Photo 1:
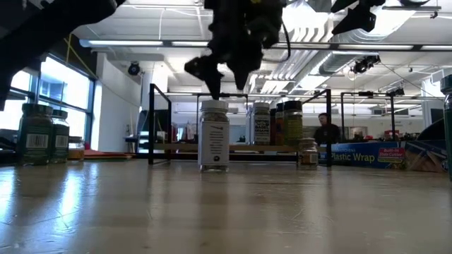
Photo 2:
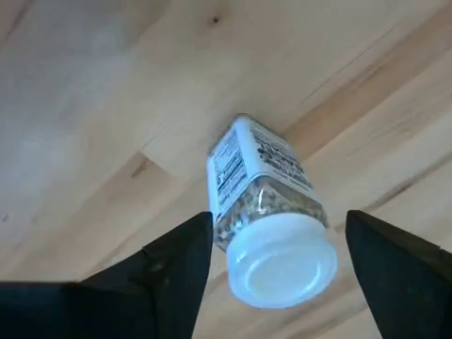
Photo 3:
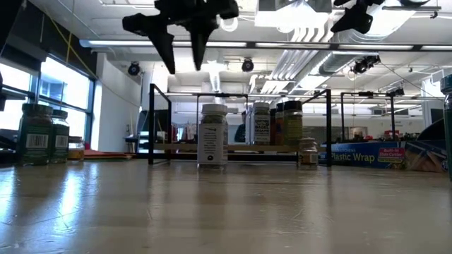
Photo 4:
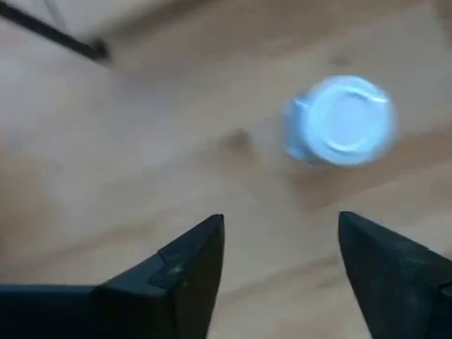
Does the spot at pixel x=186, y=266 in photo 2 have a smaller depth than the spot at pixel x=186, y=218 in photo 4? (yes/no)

Yes

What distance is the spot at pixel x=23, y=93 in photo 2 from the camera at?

7.1 in

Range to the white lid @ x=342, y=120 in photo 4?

5.8 in

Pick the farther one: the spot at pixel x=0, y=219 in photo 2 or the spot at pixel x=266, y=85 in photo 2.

The spot at pixel x=0, y=219 in photo 2

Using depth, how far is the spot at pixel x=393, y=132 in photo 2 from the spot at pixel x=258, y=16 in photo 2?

5.0 in

